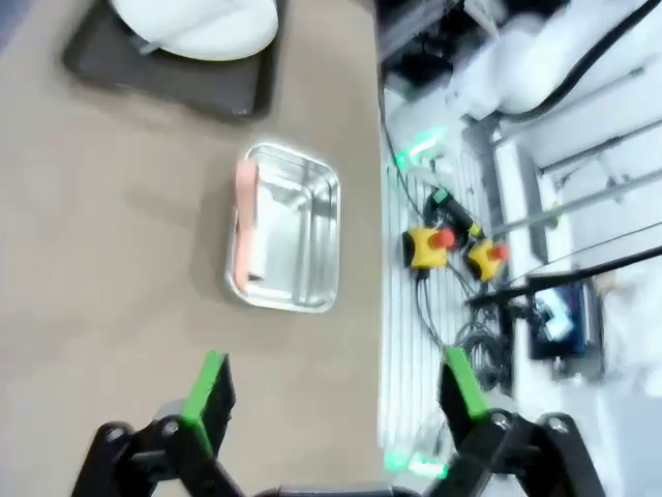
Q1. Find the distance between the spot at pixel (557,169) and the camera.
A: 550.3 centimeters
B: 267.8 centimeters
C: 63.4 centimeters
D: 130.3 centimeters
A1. D: 130.3 centimeters

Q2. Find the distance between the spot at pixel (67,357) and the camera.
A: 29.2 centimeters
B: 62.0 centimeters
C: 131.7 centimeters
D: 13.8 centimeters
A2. A: 29.2 centimeters

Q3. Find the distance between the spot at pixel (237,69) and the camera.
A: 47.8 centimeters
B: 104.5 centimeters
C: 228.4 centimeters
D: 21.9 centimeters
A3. A: 47.8 centimeters

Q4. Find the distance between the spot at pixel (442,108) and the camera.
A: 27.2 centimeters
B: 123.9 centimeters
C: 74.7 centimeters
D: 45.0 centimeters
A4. C: 74.7 centimeters

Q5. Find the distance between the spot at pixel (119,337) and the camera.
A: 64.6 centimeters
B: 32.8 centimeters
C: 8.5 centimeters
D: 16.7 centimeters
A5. B: 32.8 centimeters

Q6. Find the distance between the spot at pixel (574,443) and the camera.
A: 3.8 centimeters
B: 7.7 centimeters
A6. B: 7.7 centimeters

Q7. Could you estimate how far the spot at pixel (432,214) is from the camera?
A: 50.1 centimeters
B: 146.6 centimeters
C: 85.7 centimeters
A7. C: 85.7 centimeters

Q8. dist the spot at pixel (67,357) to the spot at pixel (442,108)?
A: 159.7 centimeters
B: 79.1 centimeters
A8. B: 79.1 centimeters

